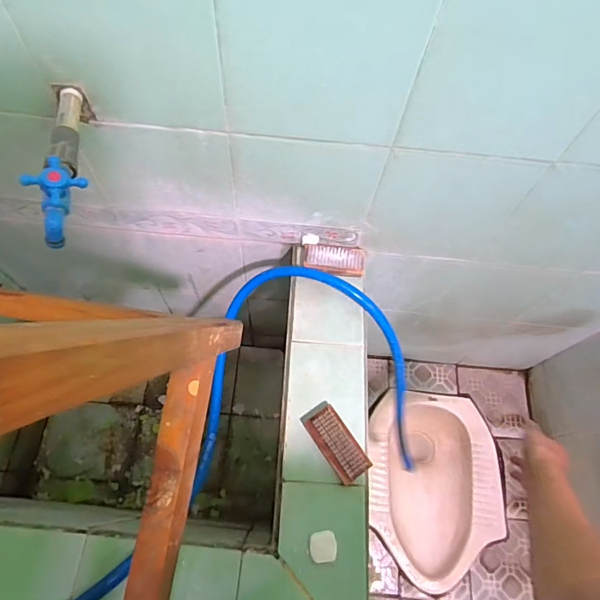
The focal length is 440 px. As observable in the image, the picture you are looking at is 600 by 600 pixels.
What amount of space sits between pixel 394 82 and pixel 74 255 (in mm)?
724

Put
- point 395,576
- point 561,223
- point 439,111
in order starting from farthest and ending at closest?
1. point 395,576
2. point 561,223
3. point 439,111

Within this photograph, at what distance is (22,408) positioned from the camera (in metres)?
0.168

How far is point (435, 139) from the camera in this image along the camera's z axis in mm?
530

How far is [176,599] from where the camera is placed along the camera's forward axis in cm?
55.7

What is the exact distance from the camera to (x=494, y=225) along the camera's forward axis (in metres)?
0.695

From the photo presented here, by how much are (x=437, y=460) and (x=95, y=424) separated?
96.2 cm

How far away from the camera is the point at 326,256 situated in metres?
0.728

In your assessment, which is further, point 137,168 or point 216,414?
point 216,414

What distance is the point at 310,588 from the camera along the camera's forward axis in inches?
22.08

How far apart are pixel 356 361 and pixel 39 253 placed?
69.0cm

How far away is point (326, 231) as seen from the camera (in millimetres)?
722

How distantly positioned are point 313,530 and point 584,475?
2.741 feet

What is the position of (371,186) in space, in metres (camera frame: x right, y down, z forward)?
(0.099, -0.158, 0.615)

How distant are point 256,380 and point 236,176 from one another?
2.528 feet

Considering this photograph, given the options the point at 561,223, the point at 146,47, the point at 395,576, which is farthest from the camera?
the point at 395,576

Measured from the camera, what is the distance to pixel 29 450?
113.9 cm

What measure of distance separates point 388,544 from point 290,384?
72.3cm

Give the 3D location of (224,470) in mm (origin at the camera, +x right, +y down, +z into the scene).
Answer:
(-204, 456, 1185)

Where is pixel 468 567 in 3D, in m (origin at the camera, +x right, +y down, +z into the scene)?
(0.426, 0.677, 1.143)

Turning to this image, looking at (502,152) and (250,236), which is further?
(250,236)

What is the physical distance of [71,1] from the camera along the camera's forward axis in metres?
0.410

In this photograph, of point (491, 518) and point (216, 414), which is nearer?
point (216, 414)
